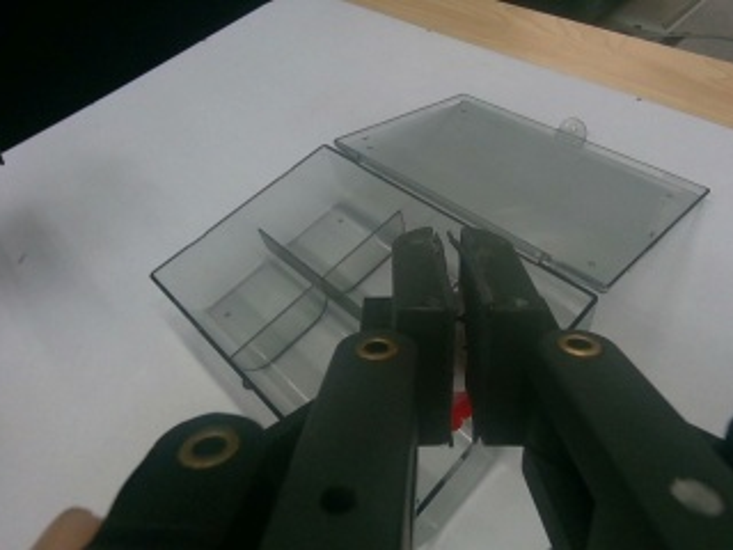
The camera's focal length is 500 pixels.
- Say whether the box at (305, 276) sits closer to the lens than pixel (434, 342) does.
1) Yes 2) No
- 2
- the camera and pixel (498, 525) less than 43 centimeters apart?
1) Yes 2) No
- 1
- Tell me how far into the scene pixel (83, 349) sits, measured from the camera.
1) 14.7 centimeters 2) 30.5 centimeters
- 2
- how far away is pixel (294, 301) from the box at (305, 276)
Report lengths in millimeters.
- 16 millimeters
